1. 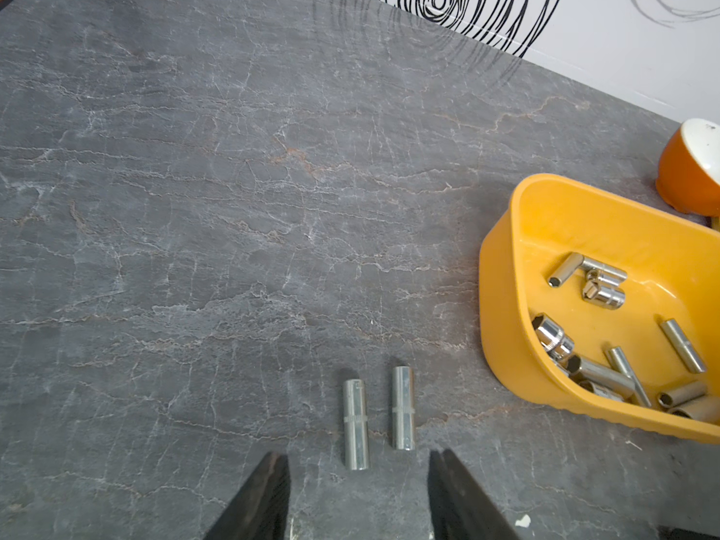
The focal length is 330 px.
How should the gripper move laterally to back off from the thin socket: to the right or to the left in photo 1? left
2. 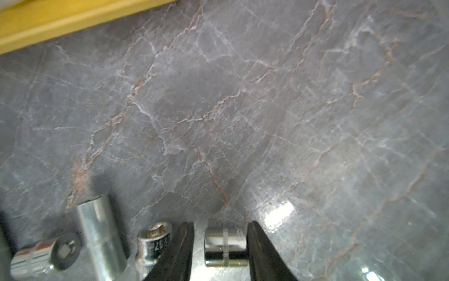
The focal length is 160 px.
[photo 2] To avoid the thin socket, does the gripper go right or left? right
